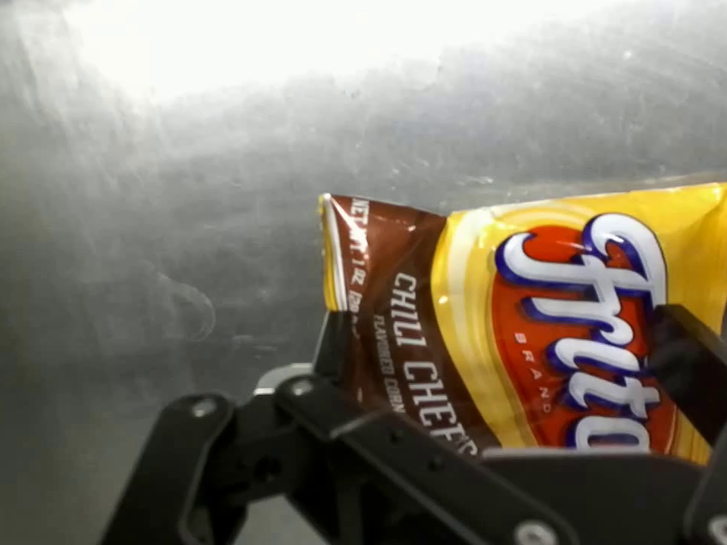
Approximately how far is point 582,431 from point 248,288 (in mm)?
130

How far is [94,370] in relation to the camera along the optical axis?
0.758 ft

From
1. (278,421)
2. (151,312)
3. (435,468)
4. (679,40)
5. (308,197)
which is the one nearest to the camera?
(435,468)

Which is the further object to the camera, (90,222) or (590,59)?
(90,222)

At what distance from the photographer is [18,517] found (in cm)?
20.0

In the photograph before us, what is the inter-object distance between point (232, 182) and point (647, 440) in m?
0.167

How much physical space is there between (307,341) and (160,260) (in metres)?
0.065

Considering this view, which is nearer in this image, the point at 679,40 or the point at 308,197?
the point at 679,40

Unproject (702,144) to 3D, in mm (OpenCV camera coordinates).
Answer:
(107, -41, 168)

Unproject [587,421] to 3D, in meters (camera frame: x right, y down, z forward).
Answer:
(0.071, 0.047, 0.172)

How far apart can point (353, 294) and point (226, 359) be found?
0.082m

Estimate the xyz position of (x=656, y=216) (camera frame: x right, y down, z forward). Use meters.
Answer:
(0.087, -0.017, 0.159)

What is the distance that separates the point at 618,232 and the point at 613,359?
1.53 inches

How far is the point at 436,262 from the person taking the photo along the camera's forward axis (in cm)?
16.7

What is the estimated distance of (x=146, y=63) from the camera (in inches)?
7.90

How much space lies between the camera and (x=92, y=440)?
0.756 feet

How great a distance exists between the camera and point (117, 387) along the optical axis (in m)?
0.234

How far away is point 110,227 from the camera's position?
0.219 metres

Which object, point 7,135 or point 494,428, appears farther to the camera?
point 7,135

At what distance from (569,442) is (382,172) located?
0.359 feet

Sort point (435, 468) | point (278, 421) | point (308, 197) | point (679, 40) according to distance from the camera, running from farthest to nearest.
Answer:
point (308, 197) → point (679, 40) → point (278, 421) → point (435, 468)

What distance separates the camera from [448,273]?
167 mm

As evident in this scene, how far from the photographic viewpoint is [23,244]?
21.3 cm
